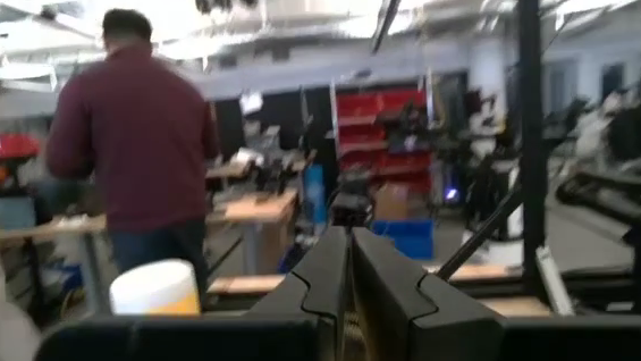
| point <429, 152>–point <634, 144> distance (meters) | 2.0 |
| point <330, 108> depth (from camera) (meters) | 4.6 |
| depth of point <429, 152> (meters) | 4.1 |
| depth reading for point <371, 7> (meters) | 4.4 |
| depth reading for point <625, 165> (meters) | 3.9 |
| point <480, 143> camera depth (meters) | 3.4 |
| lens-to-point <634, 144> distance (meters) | 3.8 |
